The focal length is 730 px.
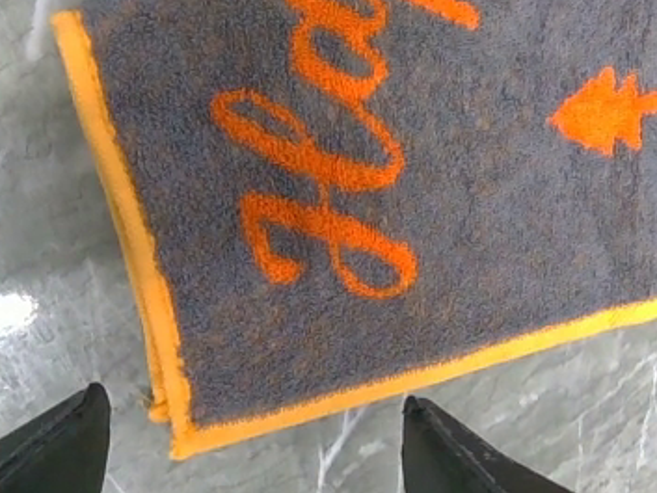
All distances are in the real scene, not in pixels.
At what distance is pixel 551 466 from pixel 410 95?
0.502 ft

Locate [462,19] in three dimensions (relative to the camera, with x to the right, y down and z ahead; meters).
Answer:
(0.035, -0.060, 0.203)

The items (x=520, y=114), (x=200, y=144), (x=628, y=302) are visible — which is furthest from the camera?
(x=628, y=302)

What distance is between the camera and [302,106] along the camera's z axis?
19.6 cm

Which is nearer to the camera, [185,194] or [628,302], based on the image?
[185,194]

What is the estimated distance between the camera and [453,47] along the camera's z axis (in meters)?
0.20

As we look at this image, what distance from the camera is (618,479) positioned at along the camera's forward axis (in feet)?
0.94

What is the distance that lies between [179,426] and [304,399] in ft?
0.13

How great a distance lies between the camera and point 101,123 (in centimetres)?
17.8

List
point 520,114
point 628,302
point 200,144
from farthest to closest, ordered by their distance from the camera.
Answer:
point 628,302, point 520,114, point 200,144

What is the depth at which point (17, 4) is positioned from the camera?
165mm

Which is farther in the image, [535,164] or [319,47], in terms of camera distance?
[535,164]

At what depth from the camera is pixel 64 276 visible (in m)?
0.19

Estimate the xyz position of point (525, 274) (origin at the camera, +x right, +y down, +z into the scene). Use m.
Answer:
(0.063, 0.009, 0.238)

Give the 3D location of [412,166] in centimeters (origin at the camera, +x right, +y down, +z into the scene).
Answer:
(2.3, -2.2, 21.2)

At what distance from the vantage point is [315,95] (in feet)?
0.64

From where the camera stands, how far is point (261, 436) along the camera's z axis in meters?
0.22

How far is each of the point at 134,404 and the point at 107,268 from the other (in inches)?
1.67

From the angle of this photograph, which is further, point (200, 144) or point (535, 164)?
point (535, 164)

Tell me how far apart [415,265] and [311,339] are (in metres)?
0.04

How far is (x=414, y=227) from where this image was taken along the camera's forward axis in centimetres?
21.9

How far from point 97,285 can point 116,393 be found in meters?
0.03

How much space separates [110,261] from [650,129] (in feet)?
0.55
